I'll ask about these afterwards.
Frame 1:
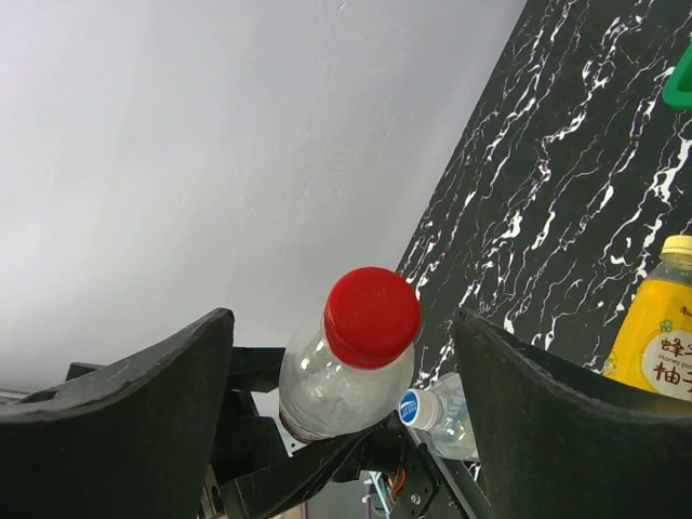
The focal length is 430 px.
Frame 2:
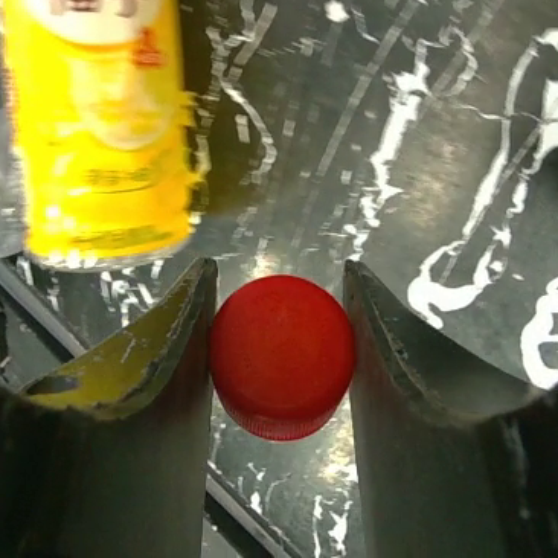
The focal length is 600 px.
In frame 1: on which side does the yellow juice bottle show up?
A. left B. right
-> B. right
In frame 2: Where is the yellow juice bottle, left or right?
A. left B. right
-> A. left
